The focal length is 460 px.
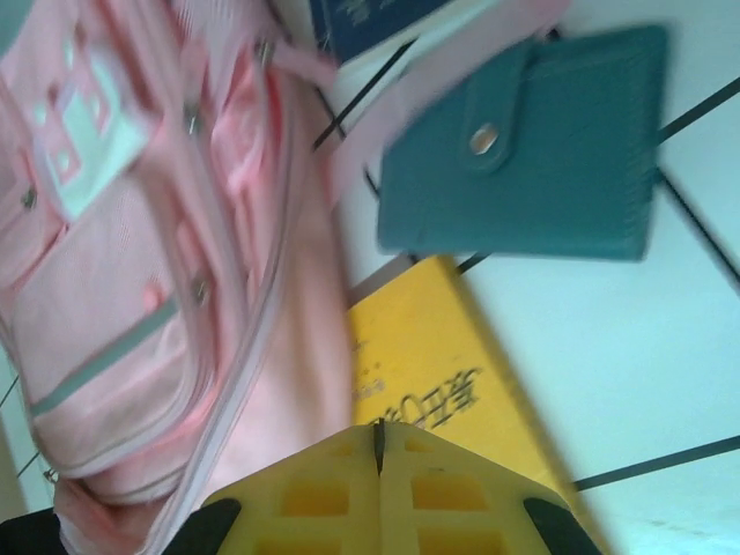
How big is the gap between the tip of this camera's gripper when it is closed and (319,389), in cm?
14.0

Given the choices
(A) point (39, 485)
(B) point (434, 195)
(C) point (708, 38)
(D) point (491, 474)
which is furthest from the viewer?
(A) point (39, 485)

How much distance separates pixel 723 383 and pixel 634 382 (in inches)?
1.03

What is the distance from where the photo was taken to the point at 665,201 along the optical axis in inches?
6.13

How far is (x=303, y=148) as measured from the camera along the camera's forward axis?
0.229m

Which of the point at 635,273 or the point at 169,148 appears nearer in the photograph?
the point at 635,273

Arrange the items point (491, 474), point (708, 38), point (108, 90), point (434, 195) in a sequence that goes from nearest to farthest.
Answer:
point (491, 474)
point (708, 38)
point (434, 195)
point (108, 90)

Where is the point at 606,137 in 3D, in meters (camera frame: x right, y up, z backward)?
(0.083, 0.051, -0.159)

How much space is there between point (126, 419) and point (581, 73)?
289 millimetres

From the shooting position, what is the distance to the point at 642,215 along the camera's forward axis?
0.154 m

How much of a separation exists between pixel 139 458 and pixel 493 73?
0.284 metres

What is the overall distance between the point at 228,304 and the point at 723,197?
0.678 ft

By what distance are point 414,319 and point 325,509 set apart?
0.143 m

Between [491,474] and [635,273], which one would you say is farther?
[635,273]

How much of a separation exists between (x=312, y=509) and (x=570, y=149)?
0.151 metres

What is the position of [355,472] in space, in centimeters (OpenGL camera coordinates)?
(-0.2, -2.9, -7.0)

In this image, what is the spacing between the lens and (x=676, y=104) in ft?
0.495

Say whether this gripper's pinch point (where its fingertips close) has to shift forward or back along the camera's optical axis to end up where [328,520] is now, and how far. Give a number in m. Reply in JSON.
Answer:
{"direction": "back", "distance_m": 0.035}

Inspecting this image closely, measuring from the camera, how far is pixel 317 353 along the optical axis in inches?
9.00

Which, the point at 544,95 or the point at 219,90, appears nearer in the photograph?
the point at 544,95

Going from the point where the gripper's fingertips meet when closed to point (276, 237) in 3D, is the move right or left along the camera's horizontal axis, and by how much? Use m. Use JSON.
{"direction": "left", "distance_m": 0.046}

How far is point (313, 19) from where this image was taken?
0.232 meters

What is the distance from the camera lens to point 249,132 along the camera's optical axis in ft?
0.724

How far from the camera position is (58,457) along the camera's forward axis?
0.307 m

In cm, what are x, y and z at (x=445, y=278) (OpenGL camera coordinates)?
(3.3, 0.2, -19.9)

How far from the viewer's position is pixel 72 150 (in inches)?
11.27

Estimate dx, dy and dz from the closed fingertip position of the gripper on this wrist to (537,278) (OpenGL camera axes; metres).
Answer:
(0.066, 0.036, -0.091)
